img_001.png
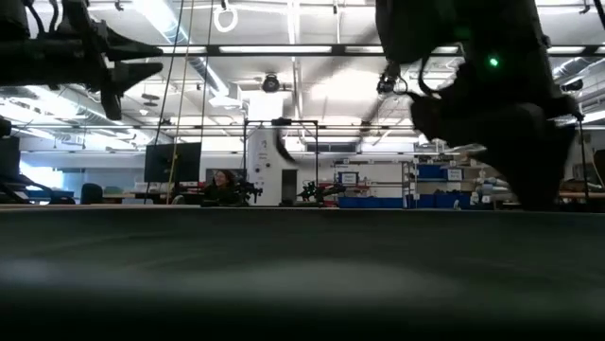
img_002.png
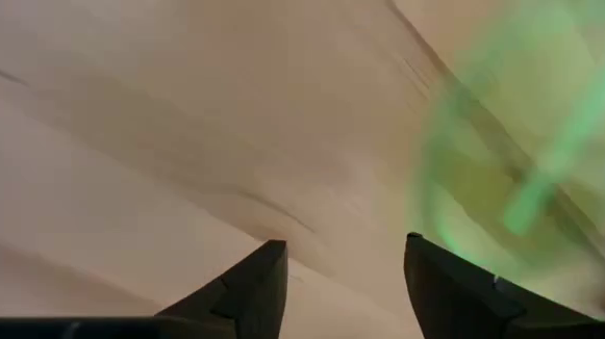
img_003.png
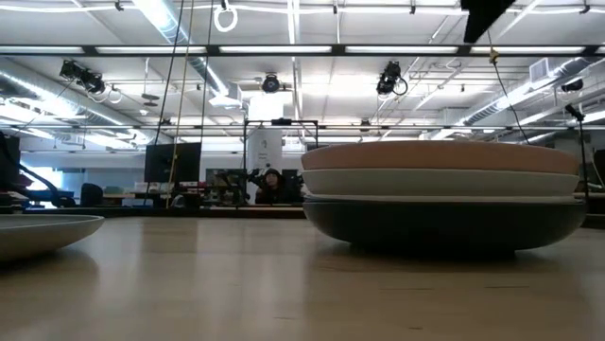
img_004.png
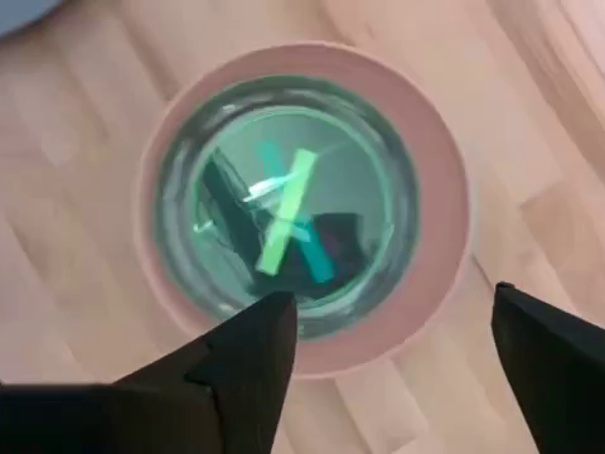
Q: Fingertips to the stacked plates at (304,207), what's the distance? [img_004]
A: 156 mm in a straight line.
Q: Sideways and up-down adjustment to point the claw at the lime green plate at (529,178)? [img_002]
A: Slide 88 mm to the right and 6 mm up.
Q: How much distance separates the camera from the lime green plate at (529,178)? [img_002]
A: 157 mm.
